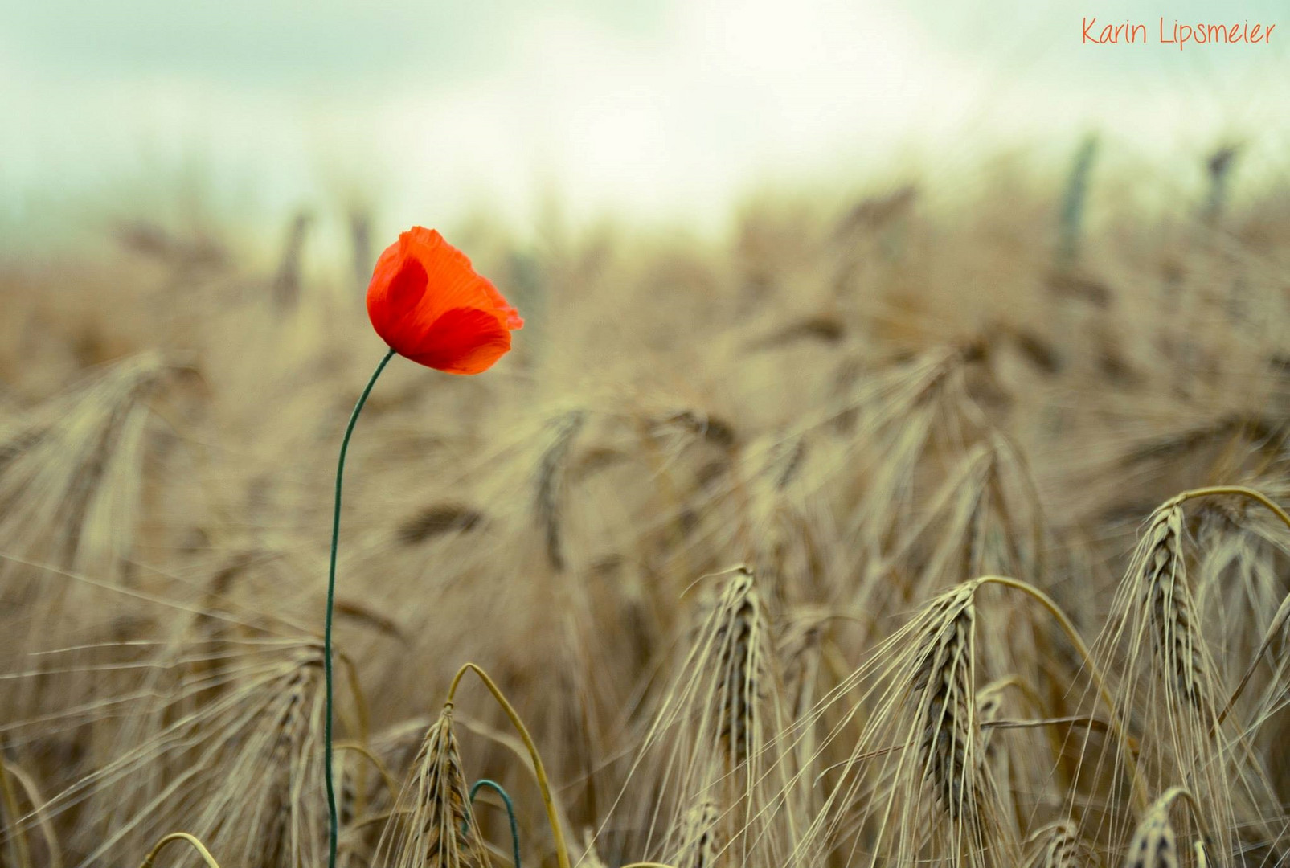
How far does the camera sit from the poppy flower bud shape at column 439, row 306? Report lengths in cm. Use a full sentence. From the look of it, the poppy flower bud shape at column 439, row 306 is 34 centimeters from the camera.
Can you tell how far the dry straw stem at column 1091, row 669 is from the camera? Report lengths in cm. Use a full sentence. Seen from the camera, the dry straw stem at column 1091, row 669 lies at a depth of 37 centimeters.
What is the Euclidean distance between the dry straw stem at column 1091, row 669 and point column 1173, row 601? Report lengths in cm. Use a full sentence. The distance from the dry straw stem at column 1091, row 669 to point column 1173, row 601 is 4 centimeters.
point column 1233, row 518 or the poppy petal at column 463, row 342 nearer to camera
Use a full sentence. In the comparison between point column 1233, row 518 and the poppy petal at column 463, row 342, the closer to the camera is the poppy petal at column 463, row 342.
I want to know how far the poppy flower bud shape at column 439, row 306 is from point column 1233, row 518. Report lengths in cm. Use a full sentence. Between the poppy flower bud shape at column 439, row 306 and point column 1233, row 518, the distance is 39 centimeters.
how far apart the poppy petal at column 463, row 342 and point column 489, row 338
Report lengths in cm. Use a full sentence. From the poppy petal at column 463, row 342 to point column 489, row 338 it is 1 centimeter.
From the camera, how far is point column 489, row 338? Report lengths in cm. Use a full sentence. In this image, the depth of point column 489, row 338 is roughly 34 centimeters.
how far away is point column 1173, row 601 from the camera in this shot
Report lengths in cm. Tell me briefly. The depth of point column 1173, row 601 is 37 centimeters.
